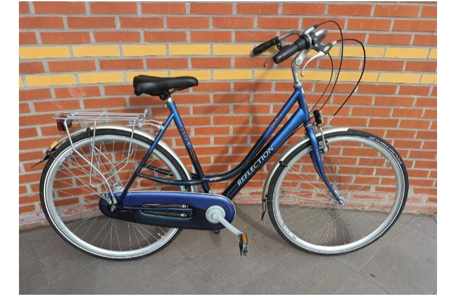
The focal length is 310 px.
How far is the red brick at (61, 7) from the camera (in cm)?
173.9
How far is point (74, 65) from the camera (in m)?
1.884
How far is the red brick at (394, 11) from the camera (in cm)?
185.5
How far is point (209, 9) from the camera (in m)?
1.821
